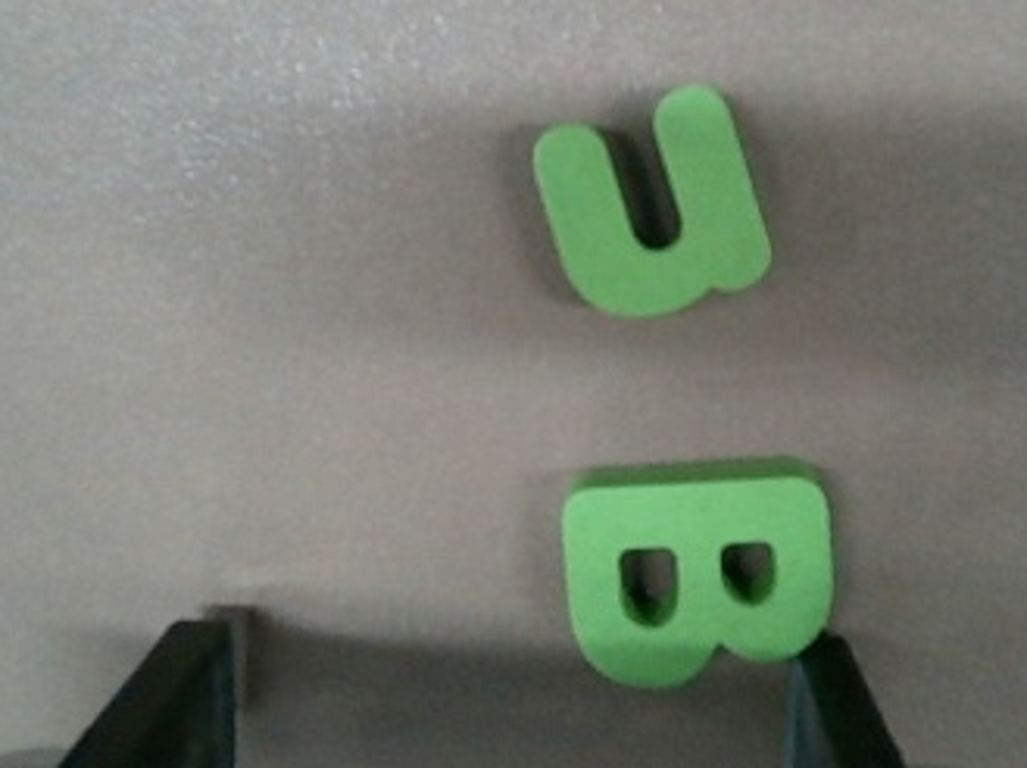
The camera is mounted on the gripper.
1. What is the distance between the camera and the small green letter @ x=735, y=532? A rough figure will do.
I'd say 14 centimetres.
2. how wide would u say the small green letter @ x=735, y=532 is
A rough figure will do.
About 3 centimetres.
